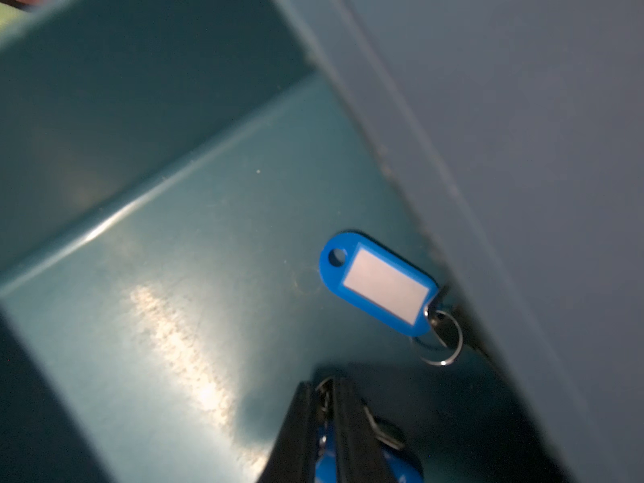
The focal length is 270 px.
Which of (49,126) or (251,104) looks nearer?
(49,126)

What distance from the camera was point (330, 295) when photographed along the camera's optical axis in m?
0.103

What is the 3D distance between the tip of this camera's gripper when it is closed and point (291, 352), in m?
0.016

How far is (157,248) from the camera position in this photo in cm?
9.7

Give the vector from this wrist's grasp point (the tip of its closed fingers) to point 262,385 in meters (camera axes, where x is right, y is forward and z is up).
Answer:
(-0.019, 0.007, 0.000)

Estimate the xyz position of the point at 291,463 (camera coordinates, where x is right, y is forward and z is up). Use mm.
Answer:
(-7, 62, -47)

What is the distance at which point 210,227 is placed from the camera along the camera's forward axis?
0.099 meters

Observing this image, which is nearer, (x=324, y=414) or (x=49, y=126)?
(x=49, y=126)

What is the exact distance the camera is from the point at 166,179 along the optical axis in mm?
96

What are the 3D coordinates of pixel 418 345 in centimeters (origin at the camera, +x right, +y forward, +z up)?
(3.7, 10.6, -3.7)

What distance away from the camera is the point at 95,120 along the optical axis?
6.2 centimetres

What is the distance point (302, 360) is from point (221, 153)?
79 millimetres

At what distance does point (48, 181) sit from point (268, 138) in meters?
0.065

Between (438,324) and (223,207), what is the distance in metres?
0.088

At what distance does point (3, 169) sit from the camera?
0.060 m

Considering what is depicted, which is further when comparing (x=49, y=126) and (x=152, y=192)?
(x=152, y=192)

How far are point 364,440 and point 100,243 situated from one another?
10.6 centimetres

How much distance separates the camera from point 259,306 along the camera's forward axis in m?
0.102

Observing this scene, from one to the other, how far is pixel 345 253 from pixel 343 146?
3.7 centimetres

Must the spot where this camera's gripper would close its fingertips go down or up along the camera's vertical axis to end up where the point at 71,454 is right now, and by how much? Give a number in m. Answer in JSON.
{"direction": "down", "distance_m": 0.021}

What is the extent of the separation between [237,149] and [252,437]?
10.2 centimetres

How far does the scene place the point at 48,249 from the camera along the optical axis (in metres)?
0.092

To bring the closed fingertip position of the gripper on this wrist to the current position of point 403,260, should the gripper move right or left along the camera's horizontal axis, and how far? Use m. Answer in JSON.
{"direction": "right", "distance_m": 0.034}

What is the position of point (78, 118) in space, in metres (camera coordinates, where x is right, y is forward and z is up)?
(-0.056, 0.060, 0.026)

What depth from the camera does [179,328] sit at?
3.89 inches
